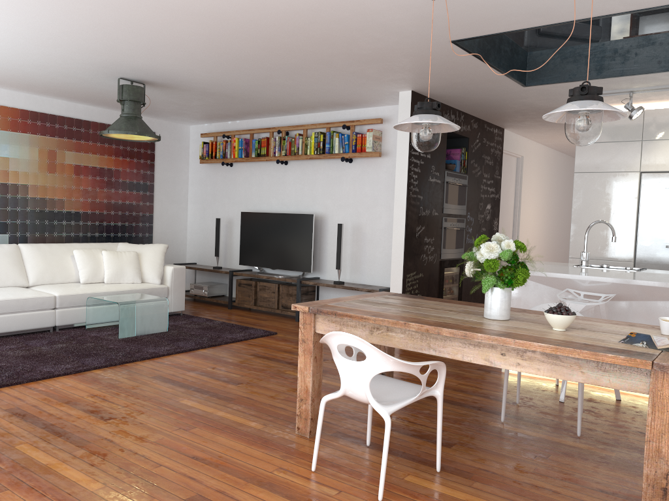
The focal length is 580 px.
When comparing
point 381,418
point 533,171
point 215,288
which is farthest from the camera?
point 533,171

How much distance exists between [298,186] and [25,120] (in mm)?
3209

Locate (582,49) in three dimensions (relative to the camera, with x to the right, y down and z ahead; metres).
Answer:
(2.13, -1.73, 4.98)

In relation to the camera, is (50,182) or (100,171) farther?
(100,171)

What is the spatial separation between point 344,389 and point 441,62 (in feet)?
9.92

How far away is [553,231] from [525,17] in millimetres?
6643

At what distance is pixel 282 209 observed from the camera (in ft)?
24.3

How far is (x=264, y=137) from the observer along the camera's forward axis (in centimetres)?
737

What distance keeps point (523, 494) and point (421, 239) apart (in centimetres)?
358

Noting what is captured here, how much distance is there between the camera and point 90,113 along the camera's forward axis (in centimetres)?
724

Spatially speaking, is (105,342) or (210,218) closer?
(105,342)

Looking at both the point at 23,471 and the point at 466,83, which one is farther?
the point at 466,83

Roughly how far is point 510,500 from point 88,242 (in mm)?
6251

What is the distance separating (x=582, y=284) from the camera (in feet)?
14.4

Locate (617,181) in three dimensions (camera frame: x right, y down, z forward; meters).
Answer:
(2.90, -0.71, 5.95)

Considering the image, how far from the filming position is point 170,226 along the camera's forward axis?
8.31m

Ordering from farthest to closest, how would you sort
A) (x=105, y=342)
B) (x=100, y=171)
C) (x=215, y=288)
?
(x=215, y=288) → (x=100, y=171) → (x=105, y=342)

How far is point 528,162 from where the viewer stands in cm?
847

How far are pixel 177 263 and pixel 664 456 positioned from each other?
6.95 meters

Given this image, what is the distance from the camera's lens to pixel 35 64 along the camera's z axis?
206 inches

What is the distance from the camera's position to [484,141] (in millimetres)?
7123

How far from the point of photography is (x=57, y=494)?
244 cm

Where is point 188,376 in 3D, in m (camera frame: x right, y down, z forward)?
(-1.09, 0.94, 4.33)
